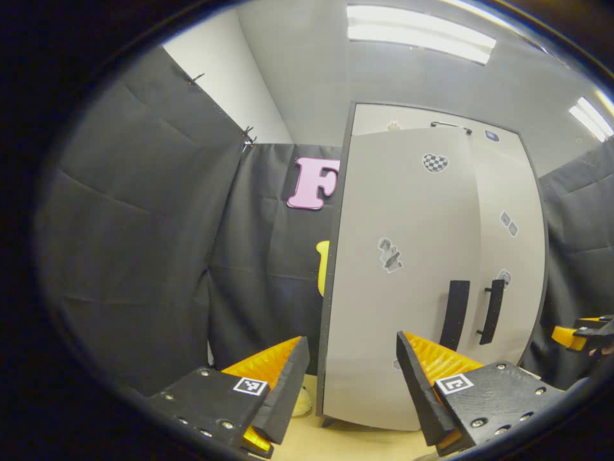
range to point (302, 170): 1.103m
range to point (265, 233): 1.012m
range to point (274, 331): 0.859m
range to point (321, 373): 0.355m
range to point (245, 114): 1.573m
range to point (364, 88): 1.608m
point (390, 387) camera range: 0.297m
